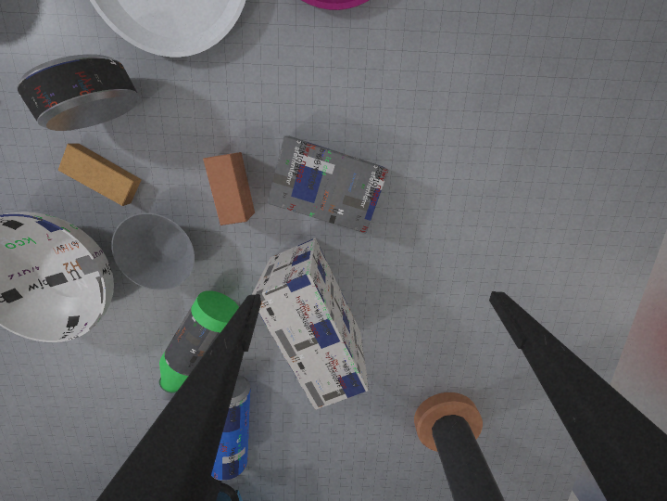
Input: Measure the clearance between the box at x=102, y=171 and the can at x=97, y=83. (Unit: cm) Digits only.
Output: 2
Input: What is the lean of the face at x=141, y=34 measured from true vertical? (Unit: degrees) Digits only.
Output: 49
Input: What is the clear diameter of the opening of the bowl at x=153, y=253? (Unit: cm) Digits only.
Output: 8
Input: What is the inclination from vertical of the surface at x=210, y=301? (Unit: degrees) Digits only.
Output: 0
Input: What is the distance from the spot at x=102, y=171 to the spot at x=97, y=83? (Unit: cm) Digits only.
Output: 10
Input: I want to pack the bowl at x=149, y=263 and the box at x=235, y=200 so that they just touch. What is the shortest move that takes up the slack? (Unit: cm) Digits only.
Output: 4
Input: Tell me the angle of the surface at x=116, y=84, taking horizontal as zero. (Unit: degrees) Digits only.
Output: 70
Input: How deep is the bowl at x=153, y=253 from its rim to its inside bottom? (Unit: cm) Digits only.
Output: 3
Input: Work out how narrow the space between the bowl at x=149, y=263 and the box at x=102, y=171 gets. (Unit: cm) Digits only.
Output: 2
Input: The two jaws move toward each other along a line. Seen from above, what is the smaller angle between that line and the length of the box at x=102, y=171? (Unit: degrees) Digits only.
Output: 33
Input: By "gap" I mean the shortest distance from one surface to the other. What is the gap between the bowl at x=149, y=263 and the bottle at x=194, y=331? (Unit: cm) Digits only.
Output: 2
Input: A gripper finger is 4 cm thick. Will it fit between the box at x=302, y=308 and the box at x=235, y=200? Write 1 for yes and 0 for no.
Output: 1
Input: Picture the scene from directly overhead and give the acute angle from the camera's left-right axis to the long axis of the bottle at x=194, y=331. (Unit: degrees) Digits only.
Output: 56
